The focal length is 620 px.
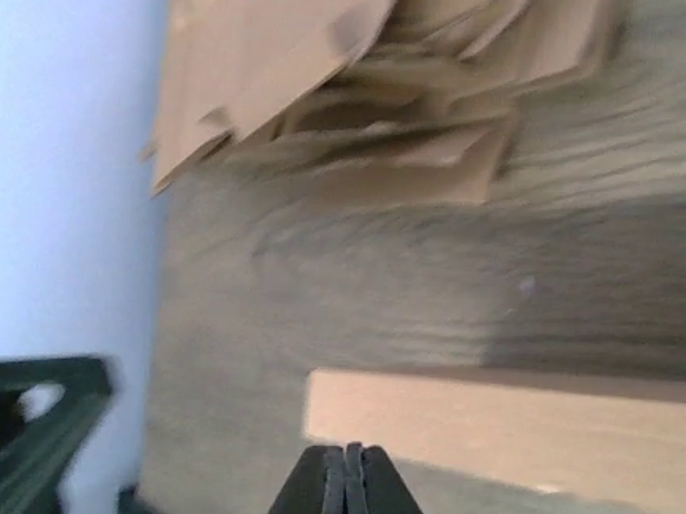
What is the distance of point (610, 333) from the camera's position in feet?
1.036

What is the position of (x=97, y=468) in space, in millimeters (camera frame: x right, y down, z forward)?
(-303, 261, 754)

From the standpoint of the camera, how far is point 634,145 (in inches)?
12.47

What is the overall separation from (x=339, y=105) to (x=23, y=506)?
0.340m

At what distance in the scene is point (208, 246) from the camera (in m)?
0.651

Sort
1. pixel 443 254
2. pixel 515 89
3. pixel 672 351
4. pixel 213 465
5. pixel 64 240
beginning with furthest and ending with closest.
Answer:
pixel 64 240
pixel 213 465
pixel 443 254
pixel 515 89
pixel 672 351

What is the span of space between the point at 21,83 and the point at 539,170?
61.4cm

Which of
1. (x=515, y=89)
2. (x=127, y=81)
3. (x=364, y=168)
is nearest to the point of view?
(x=515, y=89)

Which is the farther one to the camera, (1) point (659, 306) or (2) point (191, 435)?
(2) point (191, 435)

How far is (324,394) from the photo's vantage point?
0.893 feet

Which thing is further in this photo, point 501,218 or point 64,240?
point 64,240

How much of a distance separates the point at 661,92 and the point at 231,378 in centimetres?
43.3

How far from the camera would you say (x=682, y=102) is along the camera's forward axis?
0.988 feet

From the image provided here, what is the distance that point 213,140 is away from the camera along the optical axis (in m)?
0.515

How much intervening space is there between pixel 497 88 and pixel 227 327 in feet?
1.178

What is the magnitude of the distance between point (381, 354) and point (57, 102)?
1.754ft

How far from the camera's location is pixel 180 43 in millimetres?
685

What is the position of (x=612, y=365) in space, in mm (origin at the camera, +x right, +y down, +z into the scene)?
(136, 55, 313)

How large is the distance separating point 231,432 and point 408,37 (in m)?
0.385

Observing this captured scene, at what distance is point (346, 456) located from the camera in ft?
0.298

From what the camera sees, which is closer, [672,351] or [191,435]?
[672,351]

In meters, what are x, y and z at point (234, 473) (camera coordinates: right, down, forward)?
(-0.100, 0.200, 0.568)

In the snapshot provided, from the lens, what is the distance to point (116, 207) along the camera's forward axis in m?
0.776
